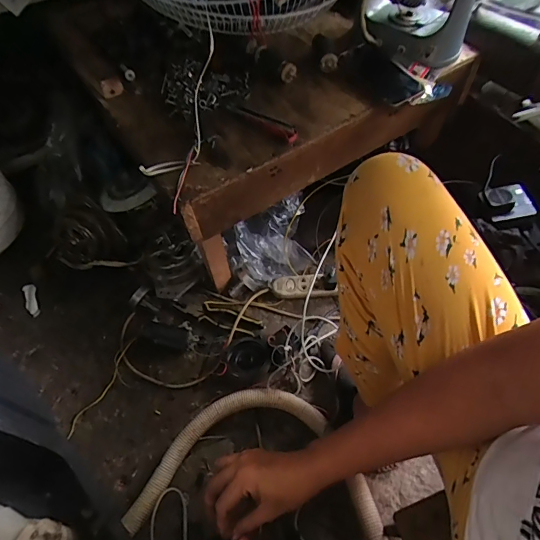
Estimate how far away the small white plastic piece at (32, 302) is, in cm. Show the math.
Edges: (28, 284), (34, 317)
Physical span ≈ 7.5 cm
Apparent span = √((34 − 28)² + (317 − 284)²) = 34 px
Focal length ≈ 400 px
Depth = focal length × physical span ÷ apparent span = 400 × 7.5 ÷ 34 = 88.2 cm
